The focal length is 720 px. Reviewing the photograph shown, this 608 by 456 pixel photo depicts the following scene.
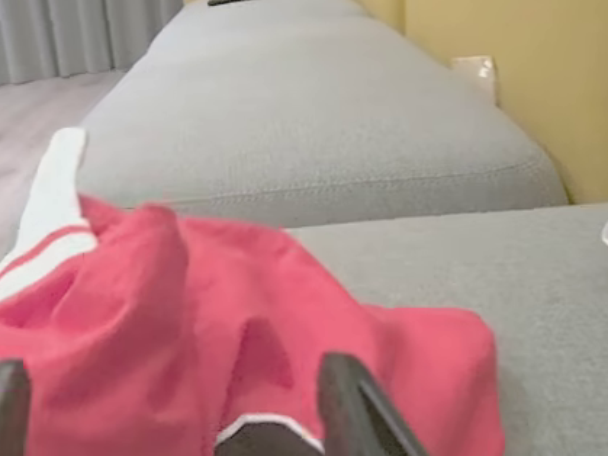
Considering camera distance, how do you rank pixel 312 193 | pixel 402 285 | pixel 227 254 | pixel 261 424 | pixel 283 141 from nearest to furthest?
1. pixel 261 424
2. pixel 227 254
3. pixel 402 285
4. pixel 312 193
5. pixel 283 141

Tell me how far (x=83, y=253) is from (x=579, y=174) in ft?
2.080

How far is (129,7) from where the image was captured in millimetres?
3807

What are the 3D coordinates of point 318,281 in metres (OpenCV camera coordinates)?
(0.005, 0.020, 0.273)

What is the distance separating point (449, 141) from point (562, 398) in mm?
481

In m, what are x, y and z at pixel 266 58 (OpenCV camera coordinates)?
(-0.064, -0.263, 1.173)

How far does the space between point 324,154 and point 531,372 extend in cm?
45.6

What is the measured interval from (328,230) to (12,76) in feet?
12.563

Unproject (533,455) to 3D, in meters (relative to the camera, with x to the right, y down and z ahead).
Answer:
(0.079, 0.079, 0.258)

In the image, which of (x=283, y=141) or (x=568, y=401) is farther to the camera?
(x=283, y=141)

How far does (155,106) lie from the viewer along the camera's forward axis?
93.8 cm

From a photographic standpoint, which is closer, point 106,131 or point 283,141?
point 283,141

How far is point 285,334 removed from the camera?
0.239m

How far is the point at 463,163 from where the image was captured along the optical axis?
725 millimetres

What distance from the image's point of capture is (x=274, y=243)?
0.289 m

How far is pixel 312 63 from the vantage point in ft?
3.645

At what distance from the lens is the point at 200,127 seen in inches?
32.28

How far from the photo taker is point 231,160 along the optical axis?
739 mm

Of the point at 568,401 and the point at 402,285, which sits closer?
the point at 568,401

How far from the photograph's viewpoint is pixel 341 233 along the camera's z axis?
47.7 centimetres

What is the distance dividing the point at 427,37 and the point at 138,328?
1.352 metres

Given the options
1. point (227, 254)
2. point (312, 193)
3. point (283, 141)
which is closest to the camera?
point (227, 254)

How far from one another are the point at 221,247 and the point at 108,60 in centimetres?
386.4
